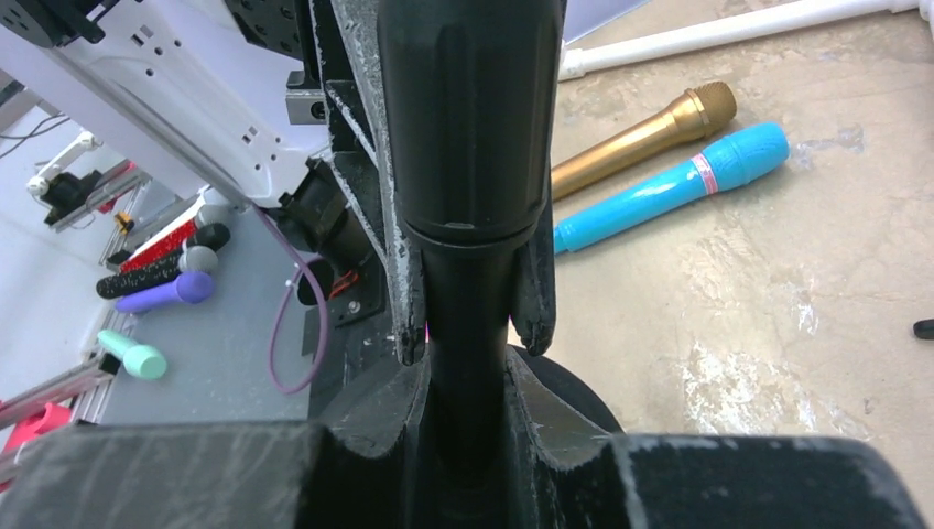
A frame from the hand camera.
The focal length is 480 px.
end effector approach offset of the gold microphone at pixel (698, 112): 32.7 cm
the blue microphone at pixel (747, 153) lateral offset from jaws: 22.7 cm to the right
the gold microphone at pixel (698, 112) L/R of the gripper: Right
end effector approach offset of the blue microphone at pixel (747, 153): 25.7 cm
